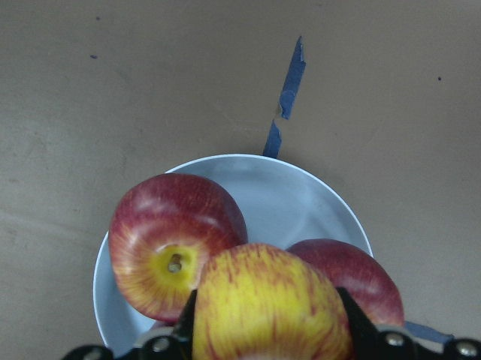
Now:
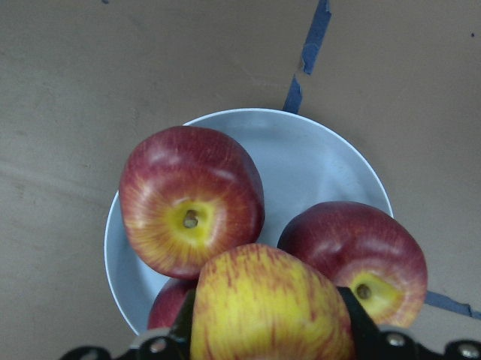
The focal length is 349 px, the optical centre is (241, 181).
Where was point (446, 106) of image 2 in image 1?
[417, 144]
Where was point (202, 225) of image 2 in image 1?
[186, 268]
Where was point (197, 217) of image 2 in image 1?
[181, 261]
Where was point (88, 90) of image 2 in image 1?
[78, 138]
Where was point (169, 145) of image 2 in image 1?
[153, 194]
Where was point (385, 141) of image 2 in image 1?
[361, 179]
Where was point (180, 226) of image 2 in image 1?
[165, 271]
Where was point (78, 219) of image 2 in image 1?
[68, 261]
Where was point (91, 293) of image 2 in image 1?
[81, 335]
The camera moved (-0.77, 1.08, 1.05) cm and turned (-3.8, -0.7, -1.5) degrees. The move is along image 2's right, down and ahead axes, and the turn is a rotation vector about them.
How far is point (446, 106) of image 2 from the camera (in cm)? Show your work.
Match in image 1: (417, 144)
Lens distortion: small
Corrected for the turn = (417, 144) rotated by (3.8, 0.7, 1.5) degrees = (425, 125)
Disparity in x = 425 - 446 = -21 px
Pixels from centre = 425 - 241 = 184 px
Depth = (focal length * move right - pixels from centre * move ahead) / disparity = (349 * (-0.77) - 184 * 1.05) / (-21) = (-268.73 - 193.2) / (-21) = -461.93 / (-21) = 22.0 cm
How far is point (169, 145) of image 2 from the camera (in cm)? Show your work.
Match in image 1: (153, 194)
Lens distortion: small
Corrected for the turn = (153, 194) rotated by (3.8, 0.7, 1.5) degrees = (158, 169)
Disparity in y = 169 - 145 = 24 px
Pixels from centre = 169 - 181 = -12 px
Depth = (focal length * move down - pixels from centre * move ahead) / disparity = (349 * 1.08 - (-12) * 1.05) / 24 = (376.92 - (-12.6)) / 24 = 389.52 / 24 = 16.2 cm
